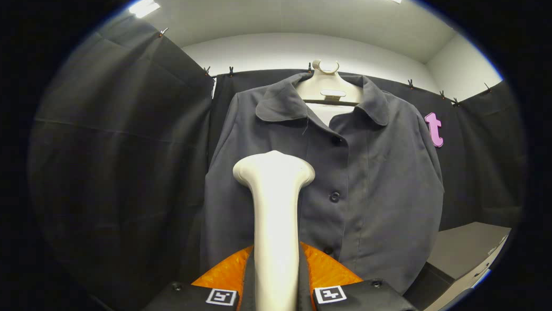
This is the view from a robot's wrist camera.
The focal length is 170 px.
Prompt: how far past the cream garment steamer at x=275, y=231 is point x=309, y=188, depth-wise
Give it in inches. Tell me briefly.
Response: Just about 5.3 inches.

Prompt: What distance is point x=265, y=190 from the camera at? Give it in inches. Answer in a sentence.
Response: The camera is 5.9 inches from point x=265, y=190.

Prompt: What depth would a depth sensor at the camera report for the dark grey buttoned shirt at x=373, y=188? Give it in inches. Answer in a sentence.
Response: It's 9.4 inches away.

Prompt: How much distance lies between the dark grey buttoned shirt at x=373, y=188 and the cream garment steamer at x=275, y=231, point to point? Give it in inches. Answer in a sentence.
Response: They're about 7.8 inches apart.

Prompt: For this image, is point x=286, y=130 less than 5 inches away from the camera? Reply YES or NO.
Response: NO

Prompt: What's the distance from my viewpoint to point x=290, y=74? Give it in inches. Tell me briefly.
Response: Approximately 43.7 inches.

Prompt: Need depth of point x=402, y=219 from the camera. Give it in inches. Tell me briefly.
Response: Estimated at 8.4 inches.

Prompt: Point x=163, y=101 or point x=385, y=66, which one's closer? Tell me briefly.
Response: Point x=163, y=101, I think.

